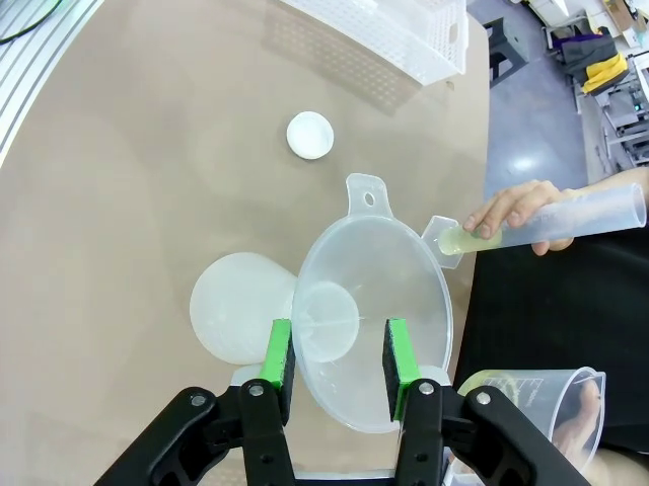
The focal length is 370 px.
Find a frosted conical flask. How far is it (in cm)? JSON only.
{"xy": [238, 309], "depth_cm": 34.3}
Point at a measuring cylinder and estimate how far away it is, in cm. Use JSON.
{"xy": [568, 217], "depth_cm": 29.5}
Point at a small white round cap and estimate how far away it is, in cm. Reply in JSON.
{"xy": [309, 135], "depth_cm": 39.3}
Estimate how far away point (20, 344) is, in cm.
23.7
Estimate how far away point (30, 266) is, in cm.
25.1
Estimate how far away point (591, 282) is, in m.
0.36
